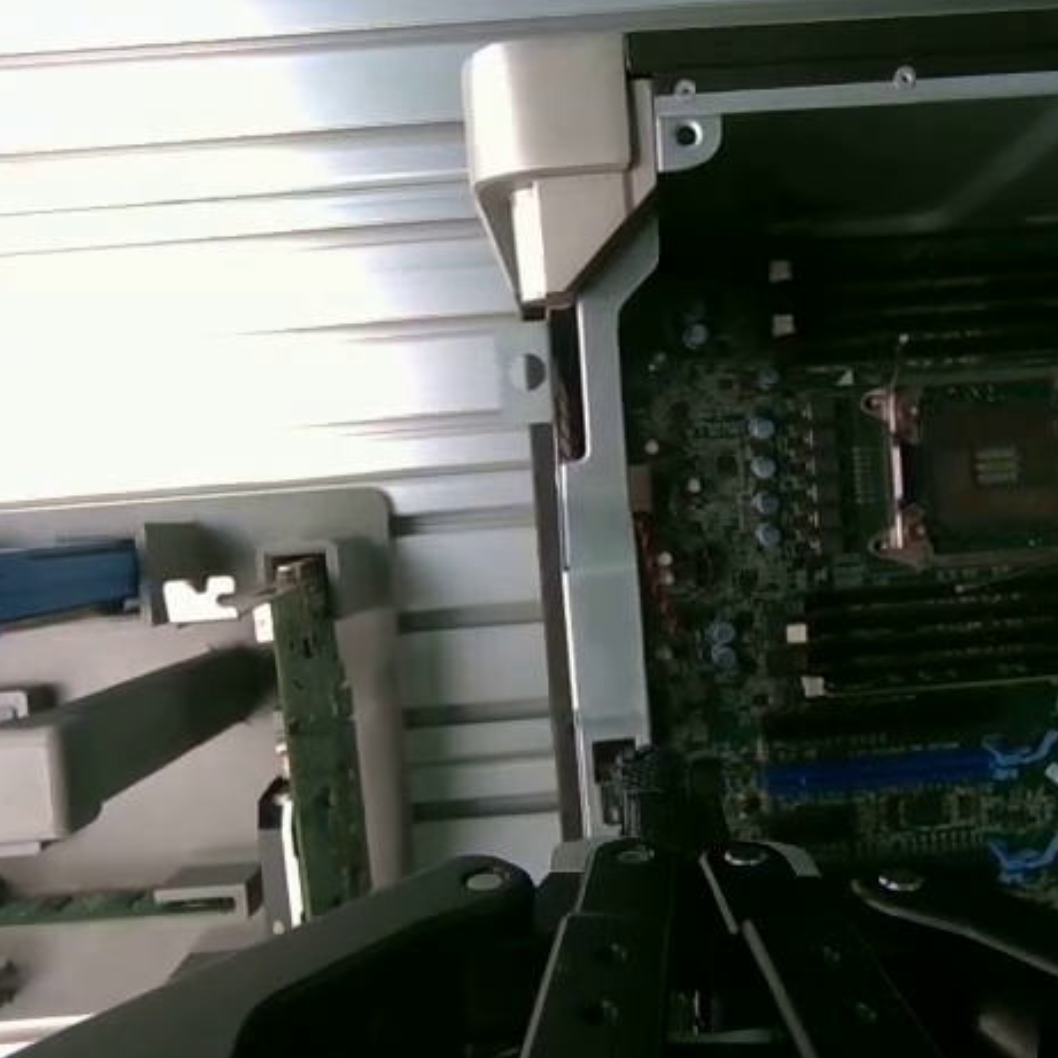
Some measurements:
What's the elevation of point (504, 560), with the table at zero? approx. 0.0cm
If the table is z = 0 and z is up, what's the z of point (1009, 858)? approx. 2.6cm
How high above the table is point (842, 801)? approx. 1.5cm
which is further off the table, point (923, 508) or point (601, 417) point (601, 417)
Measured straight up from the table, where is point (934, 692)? approx. 2.0cm
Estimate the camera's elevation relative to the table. approx. 37.0cm
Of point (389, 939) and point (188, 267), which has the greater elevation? point (389, 939)
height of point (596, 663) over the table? approx. 16.7cm
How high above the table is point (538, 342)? approx. 15.2cm
